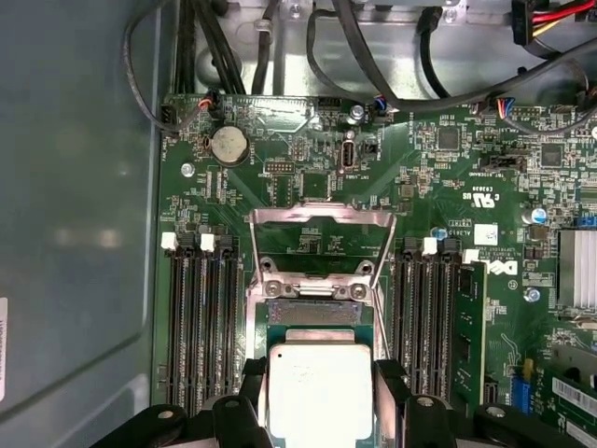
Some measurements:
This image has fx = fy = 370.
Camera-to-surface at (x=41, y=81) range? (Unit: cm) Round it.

12

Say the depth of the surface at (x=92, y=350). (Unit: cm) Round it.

15

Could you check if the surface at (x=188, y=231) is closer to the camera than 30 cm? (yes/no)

yes

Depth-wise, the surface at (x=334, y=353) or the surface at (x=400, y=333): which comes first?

surface at (x=334, y=353)

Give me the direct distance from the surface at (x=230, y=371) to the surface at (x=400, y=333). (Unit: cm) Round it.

10

